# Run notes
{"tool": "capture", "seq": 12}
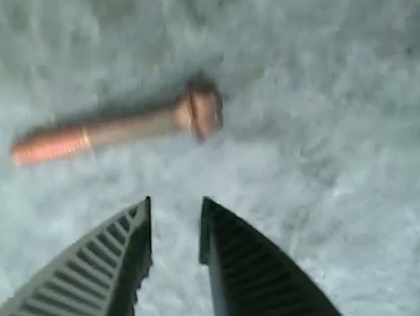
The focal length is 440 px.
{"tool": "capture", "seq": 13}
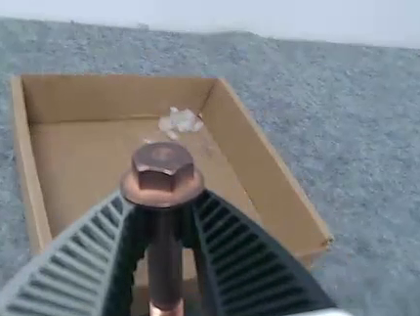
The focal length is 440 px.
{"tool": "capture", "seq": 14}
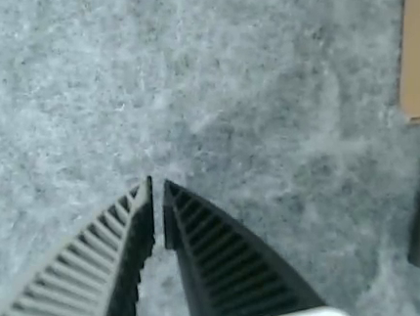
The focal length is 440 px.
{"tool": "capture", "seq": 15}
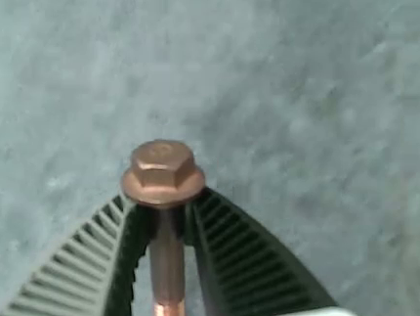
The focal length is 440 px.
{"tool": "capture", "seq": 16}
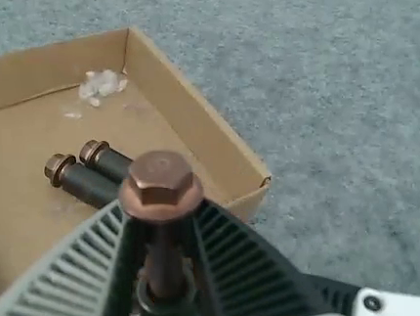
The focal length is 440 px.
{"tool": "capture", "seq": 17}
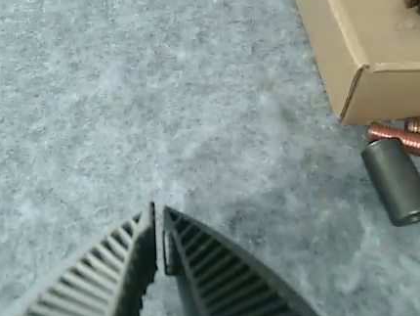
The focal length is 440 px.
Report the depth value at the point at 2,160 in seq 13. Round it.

13 inches

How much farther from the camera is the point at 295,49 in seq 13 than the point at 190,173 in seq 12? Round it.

18 inches

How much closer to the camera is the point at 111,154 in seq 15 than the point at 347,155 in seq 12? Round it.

1 inch

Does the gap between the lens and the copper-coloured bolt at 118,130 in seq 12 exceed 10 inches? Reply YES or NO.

NO

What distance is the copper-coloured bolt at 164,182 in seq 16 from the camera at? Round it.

4 inches

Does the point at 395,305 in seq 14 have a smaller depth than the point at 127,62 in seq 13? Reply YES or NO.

YES

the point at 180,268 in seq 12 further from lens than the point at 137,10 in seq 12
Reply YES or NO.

YES

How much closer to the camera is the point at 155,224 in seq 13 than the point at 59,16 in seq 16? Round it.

10 inches

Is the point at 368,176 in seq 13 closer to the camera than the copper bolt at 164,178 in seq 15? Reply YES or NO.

NO

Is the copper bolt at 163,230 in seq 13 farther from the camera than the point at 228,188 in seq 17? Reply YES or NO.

NO

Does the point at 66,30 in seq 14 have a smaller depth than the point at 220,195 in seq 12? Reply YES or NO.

YES

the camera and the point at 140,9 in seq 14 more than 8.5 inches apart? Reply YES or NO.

NO

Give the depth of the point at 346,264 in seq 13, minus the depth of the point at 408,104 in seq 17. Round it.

6 inches

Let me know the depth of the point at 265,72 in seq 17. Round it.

8 inches

